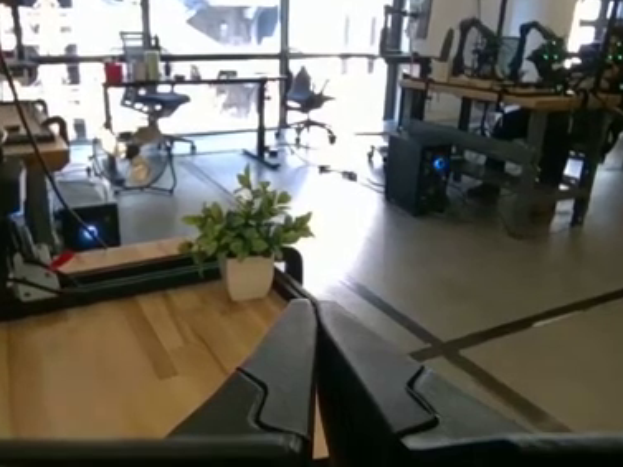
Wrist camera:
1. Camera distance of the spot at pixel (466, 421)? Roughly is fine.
6cm
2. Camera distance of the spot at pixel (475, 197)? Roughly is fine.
405cm
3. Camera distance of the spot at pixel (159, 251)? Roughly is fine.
85cm
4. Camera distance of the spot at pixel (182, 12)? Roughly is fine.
453cm
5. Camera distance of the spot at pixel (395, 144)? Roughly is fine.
382cm
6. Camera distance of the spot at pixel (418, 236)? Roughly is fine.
342cm
